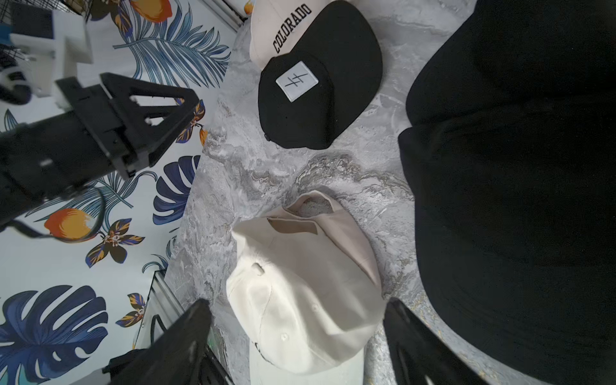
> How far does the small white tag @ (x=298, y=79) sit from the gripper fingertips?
30.9 centimetres in a straight line.
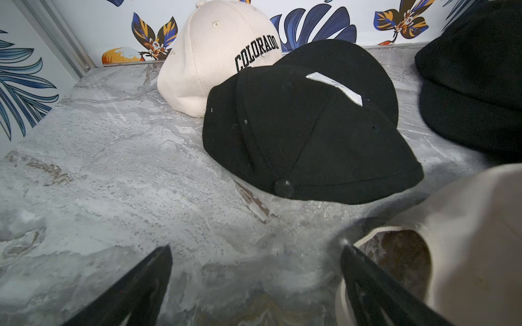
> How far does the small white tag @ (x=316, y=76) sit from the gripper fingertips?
13.5 centimetres in a straight line.
